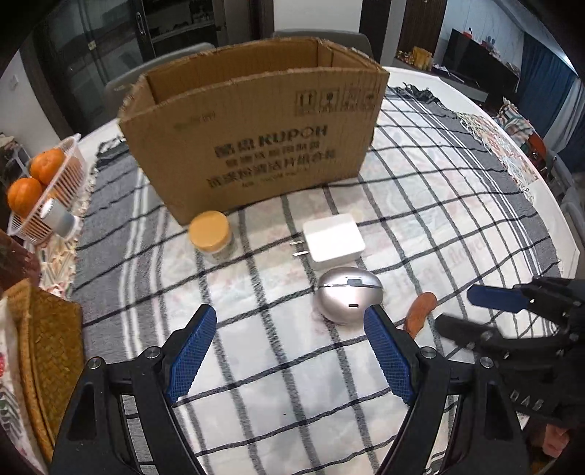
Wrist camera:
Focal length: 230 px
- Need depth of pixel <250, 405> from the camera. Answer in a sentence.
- Along the camera's viewing axis, pixel <250, 405> is 6.3 in out.
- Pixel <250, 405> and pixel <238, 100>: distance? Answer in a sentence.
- Going straight from pixel <250, 405> to pixel <238, 100> covers 9.7 in.
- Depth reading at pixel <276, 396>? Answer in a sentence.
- The depth of pixel <276, 396> is 6.5 in.
